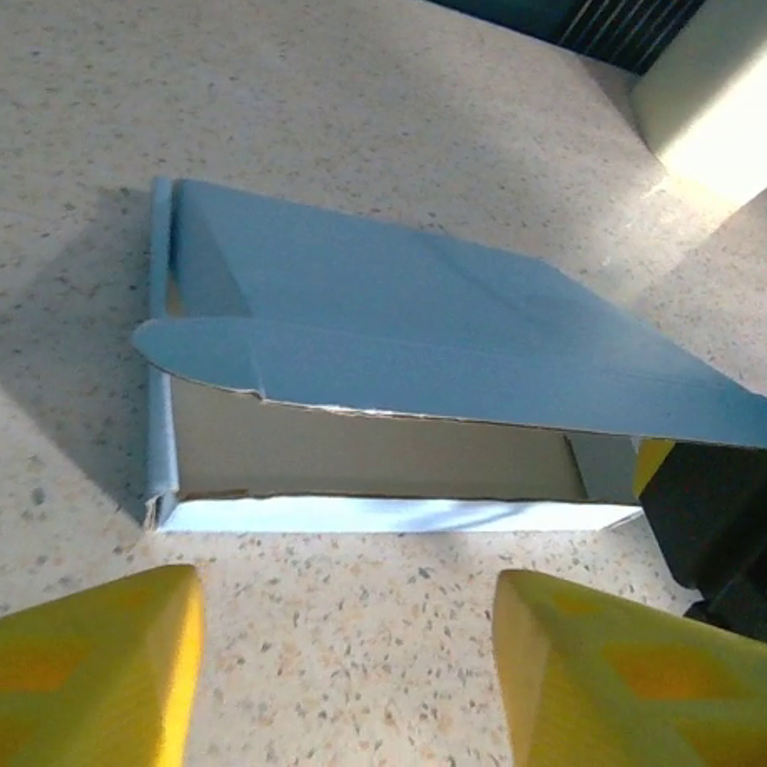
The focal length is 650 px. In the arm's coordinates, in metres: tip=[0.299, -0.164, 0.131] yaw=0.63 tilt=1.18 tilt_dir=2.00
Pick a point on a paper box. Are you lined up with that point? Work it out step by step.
Paper box: at (361, 375)
Spot straight below the gripper: (159, 725)
Offset right in the picture ≈ 0.010 m
Offset up in the picture ≈ 0.055 m
Picture right, in the arm's axes = (cos(yaw), sin(yaw)) = (cos(0.63), sin(0.63)) = (0.808, 0.589)
Picture up, in the arm's axes = (-sin(yaw), cos(yaw)) = (-0.589, 0.808)
Move = offset right × picture right + offset up × picture up = 0.010 × (0.808, 0.589) + 0.055 × (-0.589, 0.808) = (-0.024, 0.050) m
Target = tip + move = (0.299, -0.164) + (-0.024, 0.050) = (0.275, -0.114) m
Distance to move = √((-0.024)² + 0.050²) = 0.055 m
Lined up (within 0.02 m)? 0.055 ≥ 0.02, so no
